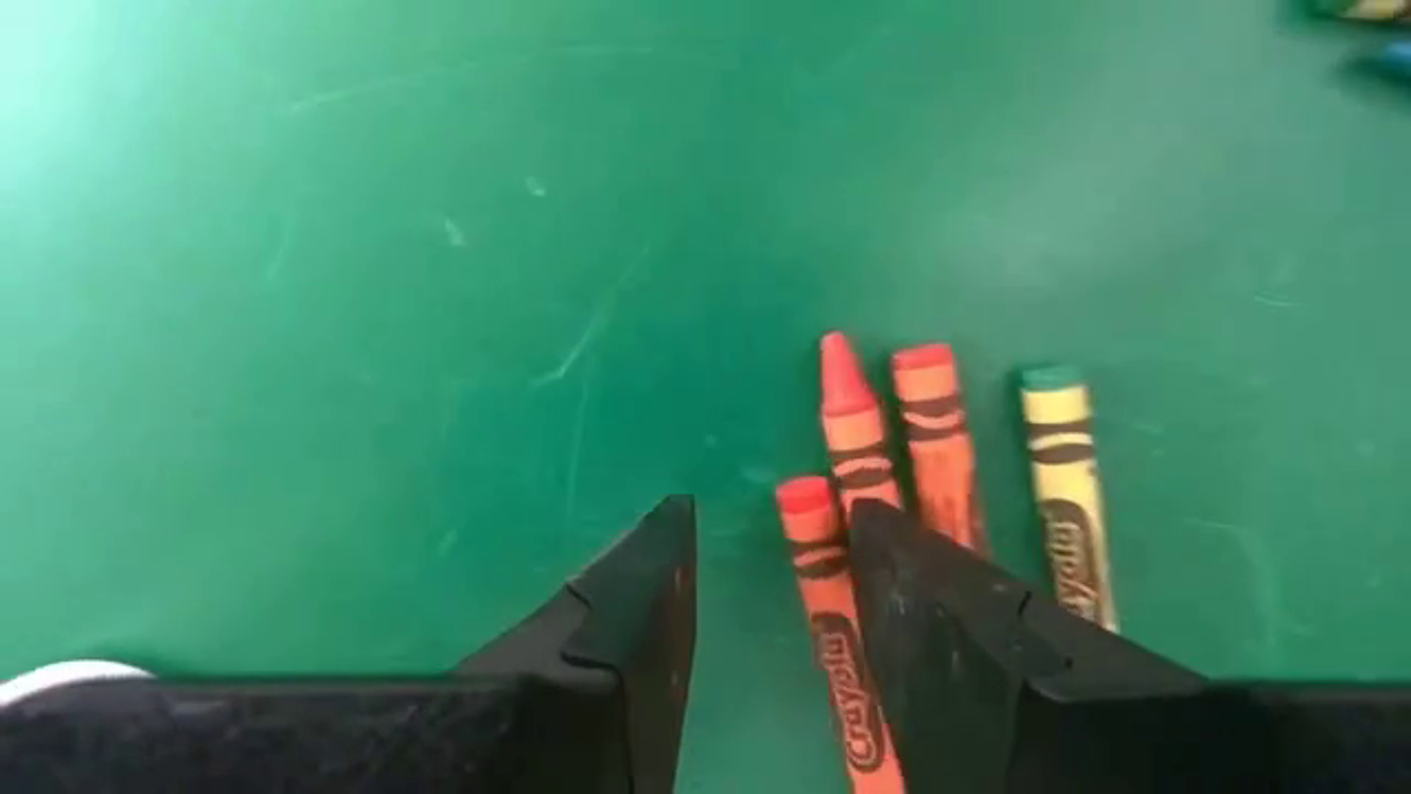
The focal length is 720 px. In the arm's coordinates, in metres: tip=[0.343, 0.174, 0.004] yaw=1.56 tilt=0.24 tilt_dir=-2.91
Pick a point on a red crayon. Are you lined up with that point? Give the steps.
Red crayon: at (834, 647)
Where the gripper would land: (777, 523)
Error right in the image ≈ 0.009 m
Error up in the image ≈ -0.020 m
Image right, in the arm's axes = (cos(yaw), sin(yaw)) = (cos(1.56), sin(1.56)) = (0.011, 1.000)
Image up, in the arm's axes = (-sin(yaw), cos(yaw)) = (-1.000, 0.011)
Move = error right × image right + error up × image up = 0.009 × (0.011, 1.000) + (-0.020) × (-1.000, 0.011) = (0.020, 0.009) m
Goal = tip + move = (0.343, 0.174) + (0.020, 0.009) = (0.363, 0.183) m
Distance to move = √(0.020² + 0.009²) = 0.022 m
Lined up (within 0.02 m)? 0.022 ≥ 0.02, so no
